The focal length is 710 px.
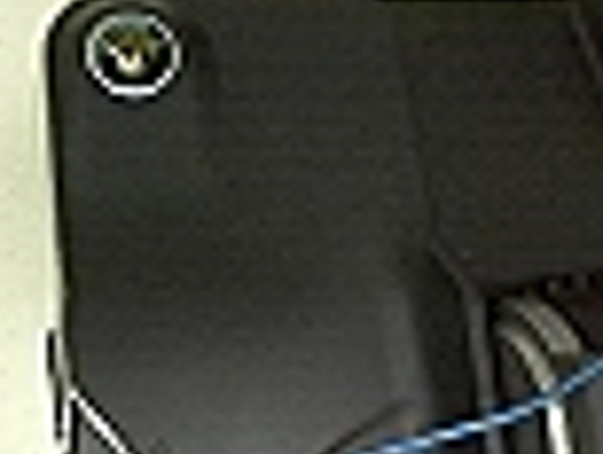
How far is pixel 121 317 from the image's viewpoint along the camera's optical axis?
0.418 m

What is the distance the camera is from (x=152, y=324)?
41.8 centimetres

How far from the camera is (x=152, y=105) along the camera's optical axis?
443 mm

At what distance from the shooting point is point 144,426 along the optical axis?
1.330 ft

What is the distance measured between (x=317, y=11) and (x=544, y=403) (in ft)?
0.937

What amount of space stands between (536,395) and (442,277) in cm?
9.7

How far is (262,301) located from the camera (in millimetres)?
425

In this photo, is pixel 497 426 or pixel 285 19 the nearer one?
pixel 497 426

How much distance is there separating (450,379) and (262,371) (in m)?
0.108

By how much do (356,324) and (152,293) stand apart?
11.9cm

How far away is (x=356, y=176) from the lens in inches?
17.59

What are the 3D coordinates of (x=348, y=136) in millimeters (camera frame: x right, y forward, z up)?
(30, 452, 58)

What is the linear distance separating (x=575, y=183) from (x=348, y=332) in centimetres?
21.4

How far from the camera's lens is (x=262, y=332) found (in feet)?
1.380

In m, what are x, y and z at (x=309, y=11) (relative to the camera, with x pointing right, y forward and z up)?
(0.006, 0.469, 0.144)

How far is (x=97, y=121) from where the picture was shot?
437 millimetres

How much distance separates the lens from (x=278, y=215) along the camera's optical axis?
1.436 feet

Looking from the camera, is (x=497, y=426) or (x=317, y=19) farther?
(x=317, y=19)

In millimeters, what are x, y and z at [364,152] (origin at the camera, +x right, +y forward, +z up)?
(40, 451, 48)

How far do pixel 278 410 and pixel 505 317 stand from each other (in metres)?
0.138
